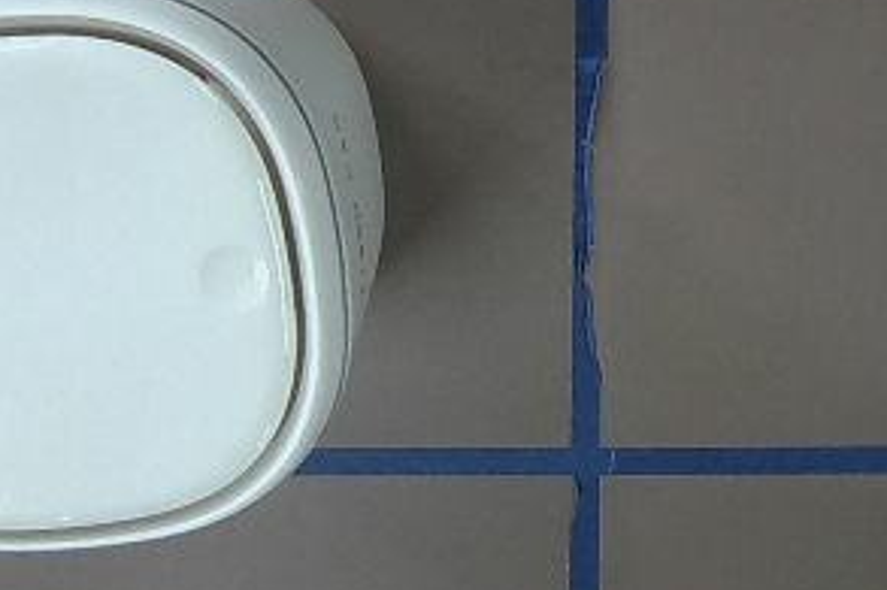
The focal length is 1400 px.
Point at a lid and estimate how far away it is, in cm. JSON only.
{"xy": [31, 240], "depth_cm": 31.0}
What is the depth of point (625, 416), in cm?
47.2
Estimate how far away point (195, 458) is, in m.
0.323
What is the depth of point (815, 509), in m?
0.482
